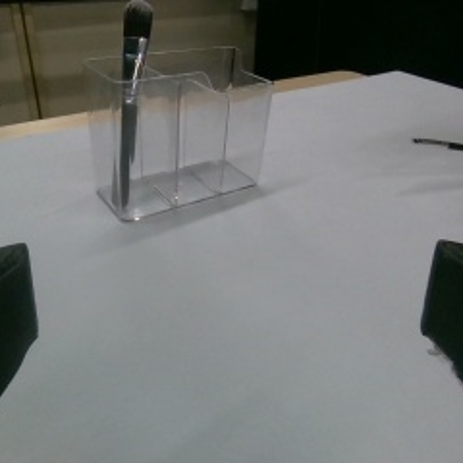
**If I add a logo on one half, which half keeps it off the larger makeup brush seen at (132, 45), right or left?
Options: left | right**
right

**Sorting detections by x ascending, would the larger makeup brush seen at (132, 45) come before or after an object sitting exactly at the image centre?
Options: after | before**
before

